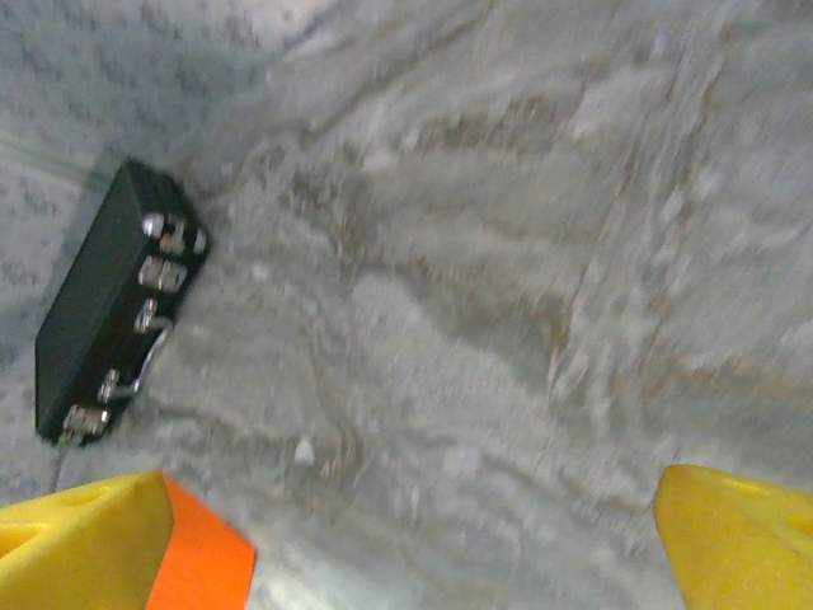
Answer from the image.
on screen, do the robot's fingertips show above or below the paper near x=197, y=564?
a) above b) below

a)

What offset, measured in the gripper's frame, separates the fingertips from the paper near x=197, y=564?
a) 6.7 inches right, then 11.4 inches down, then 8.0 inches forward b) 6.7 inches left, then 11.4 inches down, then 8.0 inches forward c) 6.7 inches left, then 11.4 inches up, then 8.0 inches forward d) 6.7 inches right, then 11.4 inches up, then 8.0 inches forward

b)

